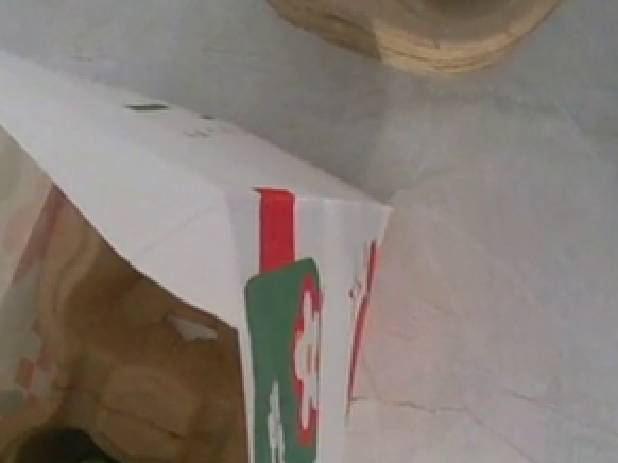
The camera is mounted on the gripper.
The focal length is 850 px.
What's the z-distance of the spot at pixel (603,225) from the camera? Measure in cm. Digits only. 33.6
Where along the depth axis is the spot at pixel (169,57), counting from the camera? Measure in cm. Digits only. 34.6
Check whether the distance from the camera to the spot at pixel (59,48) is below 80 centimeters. yes
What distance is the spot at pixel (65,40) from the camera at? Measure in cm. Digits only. 34.9
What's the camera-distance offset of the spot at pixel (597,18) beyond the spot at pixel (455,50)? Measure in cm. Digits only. 7.6
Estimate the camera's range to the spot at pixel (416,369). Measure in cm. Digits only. 33.9
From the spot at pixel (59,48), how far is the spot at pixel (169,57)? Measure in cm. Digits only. 4.6
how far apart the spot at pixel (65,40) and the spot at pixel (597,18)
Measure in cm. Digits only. 20.8
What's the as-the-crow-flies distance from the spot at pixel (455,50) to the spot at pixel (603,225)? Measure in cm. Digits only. 11.5
